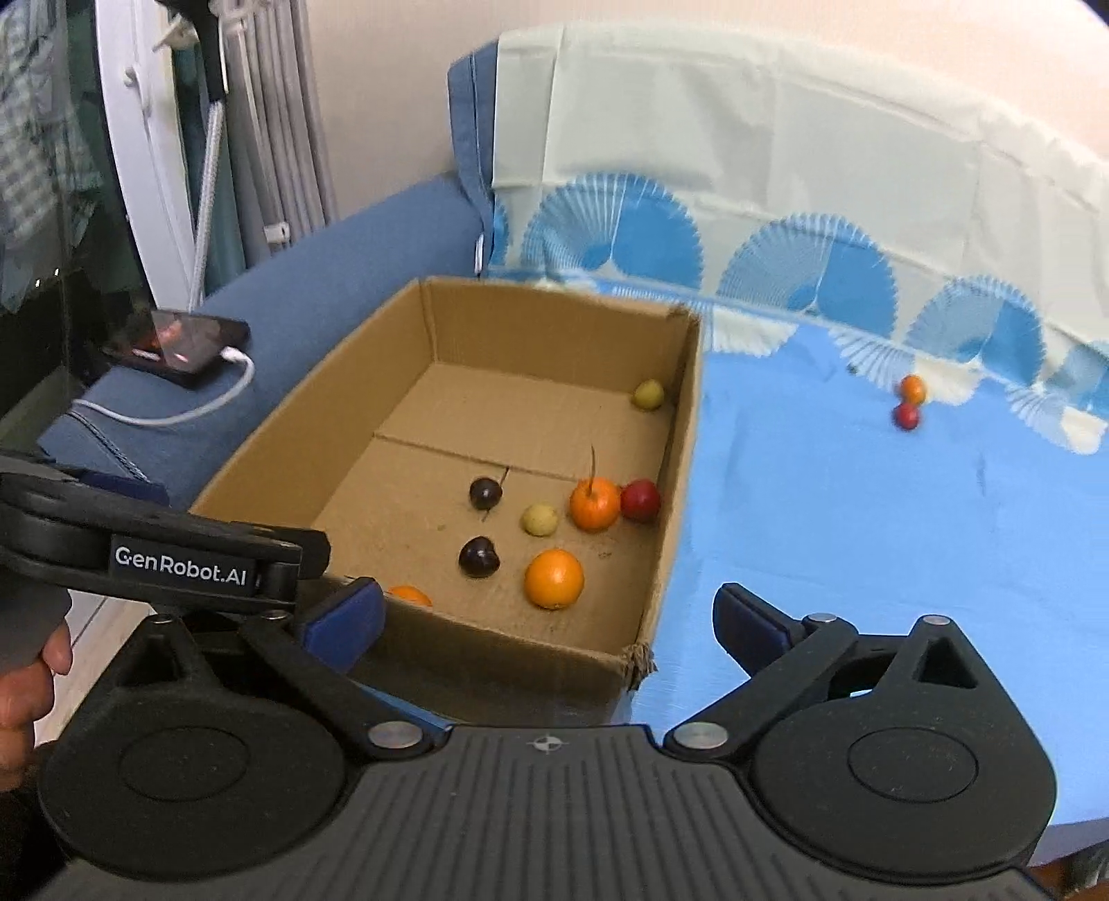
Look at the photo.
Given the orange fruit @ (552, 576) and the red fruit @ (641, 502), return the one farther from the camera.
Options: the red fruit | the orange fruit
the red fruit
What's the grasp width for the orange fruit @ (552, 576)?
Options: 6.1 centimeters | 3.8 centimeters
3.8 centimeters
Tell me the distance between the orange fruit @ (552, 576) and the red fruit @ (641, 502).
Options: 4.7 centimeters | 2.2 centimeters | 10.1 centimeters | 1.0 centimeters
10.1 centimeters
